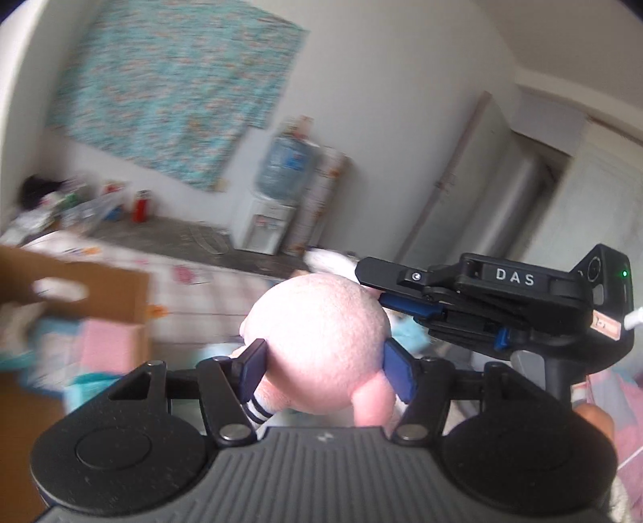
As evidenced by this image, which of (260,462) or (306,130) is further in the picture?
(306,130)

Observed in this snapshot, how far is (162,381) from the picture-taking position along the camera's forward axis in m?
0.077

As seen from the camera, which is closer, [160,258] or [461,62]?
[160,258]

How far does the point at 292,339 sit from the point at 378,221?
7.693 feet

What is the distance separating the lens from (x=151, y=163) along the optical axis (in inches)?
57.02

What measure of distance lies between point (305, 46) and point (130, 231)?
1.501 metres

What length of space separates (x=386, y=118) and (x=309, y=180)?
0.751 meters

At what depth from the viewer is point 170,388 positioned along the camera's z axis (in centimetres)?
8.1

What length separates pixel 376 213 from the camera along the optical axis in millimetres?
2334

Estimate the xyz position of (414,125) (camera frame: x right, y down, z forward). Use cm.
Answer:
(70.9, -113.7, 202.9)

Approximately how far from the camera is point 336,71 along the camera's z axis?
1608 millimetres

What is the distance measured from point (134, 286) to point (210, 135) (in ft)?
4.939

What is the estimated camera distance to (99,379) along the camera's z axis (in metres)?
0.236

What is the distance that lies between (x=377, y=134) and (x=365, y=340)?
212.8cm

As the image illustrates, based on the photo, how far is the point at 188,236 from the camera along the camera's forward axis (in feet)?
5.379

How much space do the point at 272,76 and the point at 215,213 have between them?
942mm

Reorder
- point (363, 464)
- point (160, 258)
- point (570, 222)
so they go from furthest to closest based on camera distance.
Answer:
point (570, 222) → point (160, 258) → point (363, 464)

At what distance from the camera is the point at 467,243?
10.097 feet

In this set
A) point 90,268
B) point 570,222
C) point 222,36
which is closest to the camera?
point 90,268

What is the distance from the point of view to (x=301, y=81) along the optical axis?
1566 millimetres

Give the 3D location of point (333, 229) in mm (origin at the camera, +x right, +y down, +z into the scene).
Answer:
(81, -330, 2246)

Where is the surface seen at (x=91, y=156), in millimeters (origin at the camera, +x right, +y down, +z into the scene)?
(-1348, -676, 1243)
